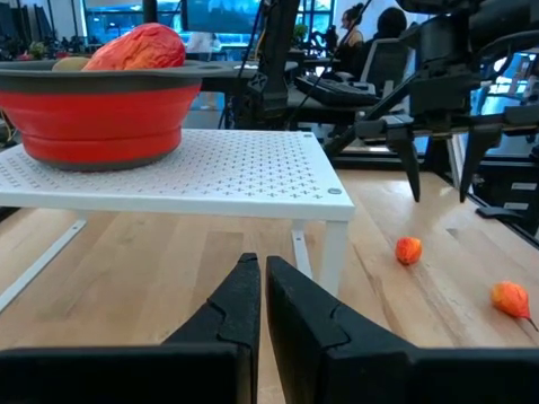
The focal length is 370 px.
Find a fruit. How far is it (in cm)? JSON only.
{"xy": [149, 47], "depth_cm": 28.9}
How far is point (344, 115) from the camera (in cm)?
111.1
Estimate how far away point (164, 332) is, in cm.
32.8
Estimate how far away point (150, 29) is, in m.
0.299
